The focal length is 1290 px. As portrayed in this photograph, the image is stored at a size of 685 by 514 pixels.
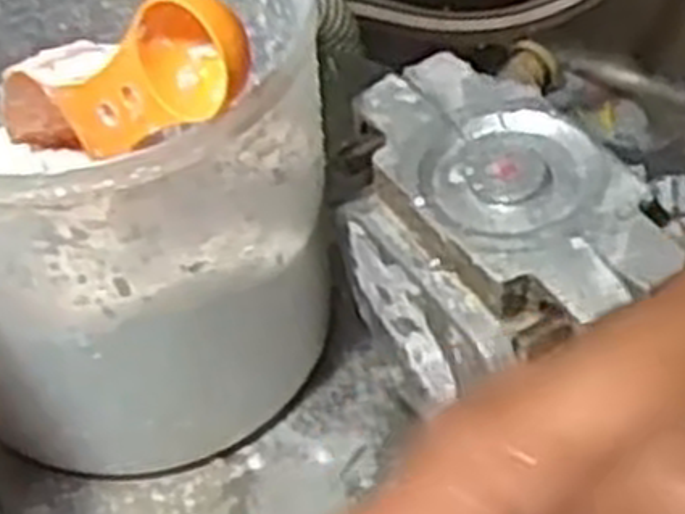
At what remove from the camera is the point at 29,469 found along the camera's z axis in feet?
1.540

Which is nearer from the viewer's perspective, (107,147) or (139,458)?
(107,147)

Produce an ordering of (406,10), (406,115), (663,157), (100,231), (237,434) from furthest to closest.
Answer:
(663,157) > (406,10) > (237,434) > (406,115) > (100,231)

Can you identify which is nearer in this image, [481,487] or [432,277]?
[481,487]

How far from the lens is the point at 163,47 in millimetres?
368

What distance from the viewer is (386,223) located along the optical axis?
0.416 metres

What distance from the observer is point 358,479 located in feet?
1.507

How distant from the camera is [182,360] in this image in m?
0.422

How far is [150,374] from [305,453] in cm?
7.6

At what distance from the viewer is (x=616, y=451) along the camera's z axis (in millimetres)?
222

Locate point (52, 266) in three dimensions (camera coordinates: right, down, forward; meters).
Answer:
(-0.084, 0.003, 0.375)

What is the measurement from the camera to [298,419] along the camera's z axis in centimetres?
47.9

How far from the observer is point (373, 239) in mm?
417

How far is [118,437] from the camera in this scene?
444 mm

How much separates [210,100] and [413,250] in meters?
0.084

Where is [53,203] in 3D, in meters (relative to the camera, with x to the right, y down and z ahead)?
(-0.080, -0.015, 0.356)

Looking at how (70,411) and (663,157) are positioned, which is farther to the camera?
(663,157)

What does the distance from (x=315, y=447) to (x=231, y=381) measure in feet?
0.153

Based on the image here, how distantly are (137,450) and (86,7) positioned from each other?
0.170 m

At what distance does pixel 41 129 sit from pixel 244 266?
5.09 inches

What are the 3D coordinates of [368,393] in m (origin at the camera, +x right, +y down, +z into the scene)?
(0.010, 0.052, 0.486)

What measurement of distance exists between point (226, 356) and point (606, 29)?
2.253ft

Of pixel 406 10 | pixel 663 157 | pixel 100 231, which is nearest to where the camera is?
pixel 100 231
